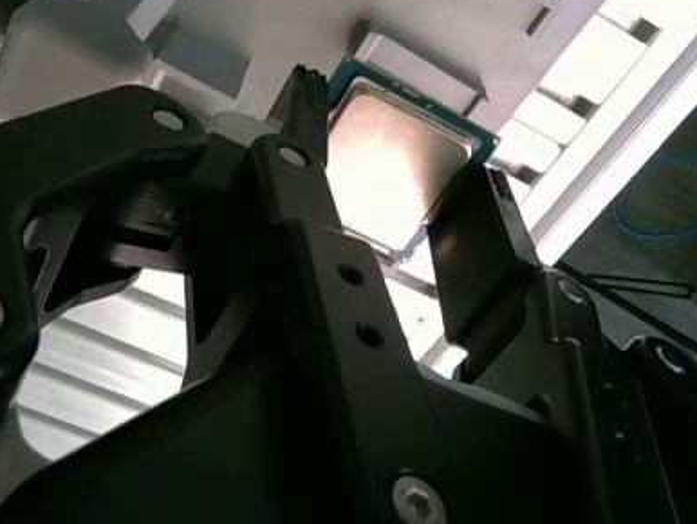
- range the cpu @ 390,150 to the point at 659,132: 21.5 centimeters
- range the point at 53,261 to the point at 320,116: 5.6 centimeters
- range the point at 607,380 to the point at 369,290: 3.5 centimeters
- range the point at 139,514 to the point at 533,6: 25.4 centimeters
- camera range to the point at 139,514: 6.0 centimeters
